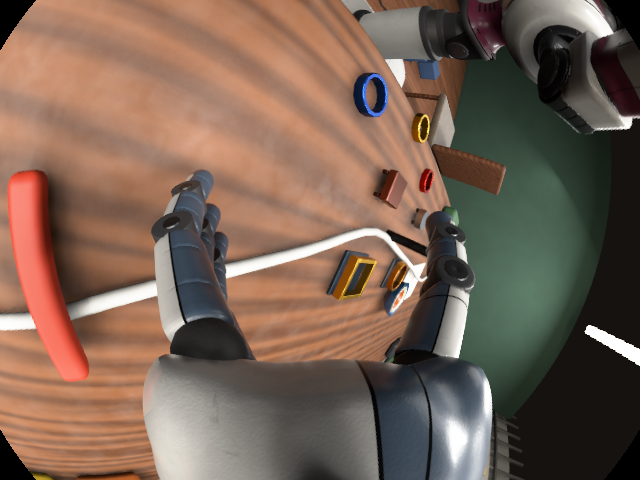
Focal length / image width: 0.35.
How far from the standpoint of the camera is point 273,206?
250 millimetres

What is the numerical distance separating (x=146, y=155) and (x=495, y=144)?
12.941 feet

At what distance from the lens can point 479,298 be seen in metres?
2.483

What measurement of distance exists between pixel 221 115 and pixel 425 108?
267.2cm

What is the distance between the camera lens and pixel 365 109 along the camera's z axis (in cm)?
26.6

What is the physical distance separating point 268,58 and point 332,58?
9.2cm

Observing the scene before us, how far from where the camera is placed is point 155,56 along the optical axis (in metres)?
0.097

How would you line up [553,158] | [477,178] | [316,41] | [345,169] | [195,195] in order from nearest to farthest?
1. [195,195]
2. [316,41]
3. [345,169]
4. [477,178]
5. [553,158]

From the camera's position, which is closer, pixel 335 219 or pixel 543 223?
pixel 335 219

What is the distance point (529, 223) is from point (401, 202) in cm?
315.5

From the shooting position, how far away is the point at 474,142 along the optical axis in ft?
8.873

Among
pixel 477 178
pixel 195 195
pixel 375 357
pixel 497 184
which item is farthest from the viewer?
pixel 477 178

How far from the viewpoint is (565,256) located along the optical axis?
5.615 ft

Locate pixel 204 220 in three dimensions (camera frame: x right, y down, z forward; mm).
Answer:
(-64, -11, 112)

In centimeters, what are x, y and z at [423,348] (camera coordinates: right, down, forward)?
(3.3, 3.4, 6.0)

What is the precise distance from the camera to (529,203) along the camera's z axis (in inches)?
84.24

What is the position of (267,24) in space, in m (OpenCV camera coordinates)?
(-0.051, -0.209, 0.141)

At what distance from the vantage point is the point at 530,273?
2054mm

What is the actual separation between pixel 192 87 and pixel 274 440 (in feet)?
0.699

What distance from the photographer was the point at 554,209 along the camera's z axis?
6.136 feet

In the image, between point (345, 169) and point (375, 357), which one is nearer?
point (345, 169)

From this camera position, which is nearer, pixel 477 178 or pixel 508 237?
pixel 477 178

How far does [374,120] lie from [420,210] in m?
0.351
